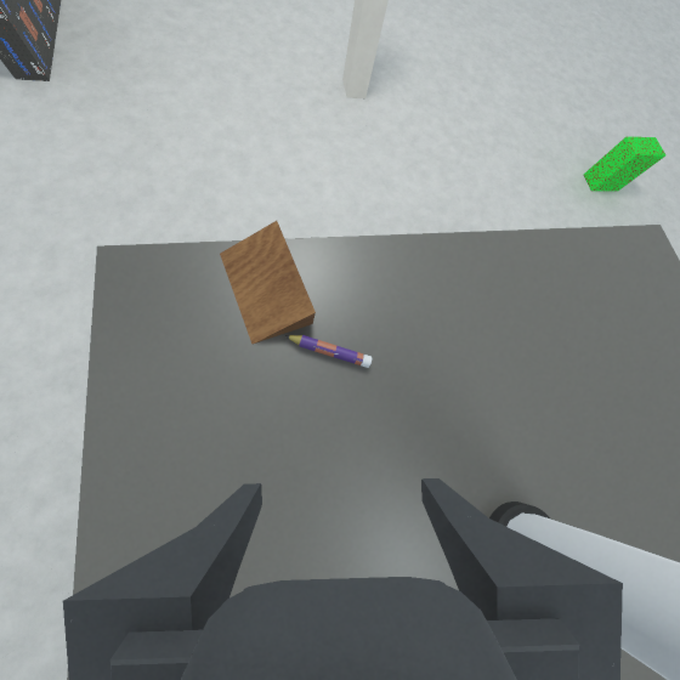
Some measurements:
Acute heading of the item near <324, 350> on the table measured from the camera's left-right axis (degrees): 15°
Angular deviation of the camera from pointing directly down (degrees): 20°
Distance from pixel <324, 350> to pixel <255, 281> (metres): 0.128 meters
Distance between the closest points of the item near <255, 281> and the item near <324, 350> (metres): 0.005 meters
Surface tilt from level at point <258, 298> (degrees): 26°
